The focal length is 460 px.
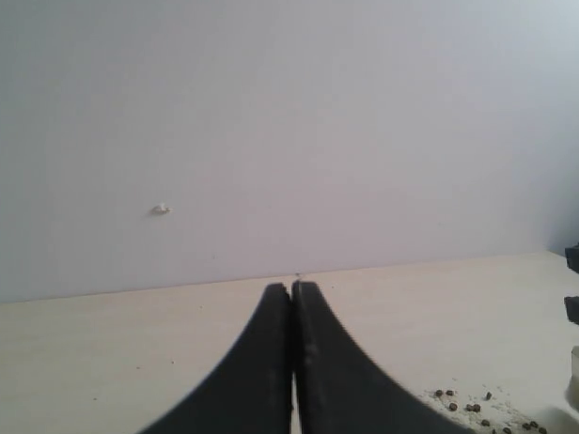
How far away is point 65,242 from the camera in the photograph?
644 millimetres

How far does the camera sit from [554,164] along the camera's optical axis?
928mm

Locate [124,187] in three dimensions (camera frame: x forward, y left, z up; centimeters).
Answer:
(64.5, 23.0, 4.2)

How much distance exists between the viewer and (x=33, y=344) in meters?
0.554

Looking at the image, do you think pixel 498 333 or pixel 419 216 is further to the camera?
pixel 419 216

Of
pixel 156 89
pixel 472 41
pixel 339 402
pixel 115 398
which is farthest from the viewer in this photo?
pixel 472 41

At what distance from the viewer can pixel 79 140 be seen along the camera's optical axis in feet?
1.974

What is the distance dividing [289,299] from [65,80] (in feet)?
1.881

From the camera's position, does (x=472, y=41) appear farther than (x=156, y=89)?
Yes

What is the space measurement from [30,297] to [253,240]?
32.5 cm

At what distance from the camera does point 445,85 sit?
77.0 centimetres

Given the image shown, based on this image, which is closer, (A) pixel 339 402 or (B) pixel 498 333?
(A) pixel 339 402

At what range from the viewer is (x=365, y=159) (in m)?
0.768

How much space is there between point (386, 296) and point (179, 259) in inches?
13.15

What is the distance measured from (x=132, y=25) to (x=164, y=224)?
27.6 cm

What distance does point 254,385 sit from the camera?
74mm

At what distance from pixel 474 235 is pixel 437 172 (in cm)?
17.7

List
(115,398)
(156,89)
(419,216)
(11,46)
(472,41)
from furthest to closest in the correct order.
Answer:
1. (419,216)
2. (472,41)
3. (156,89)
4. (11,46)
5. (115,398)

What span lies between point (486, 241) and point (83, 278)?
74.3 centimetres

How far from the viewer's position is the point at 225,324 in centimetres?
63.1

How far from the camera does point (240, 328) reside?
624 millimetres

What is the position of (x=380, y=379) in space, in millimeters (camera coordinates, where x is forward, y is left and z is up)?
(75, -14, -26)

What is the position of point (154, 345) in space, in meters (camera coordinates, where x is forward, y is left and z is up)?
(0.571, 0.163, -0.155)
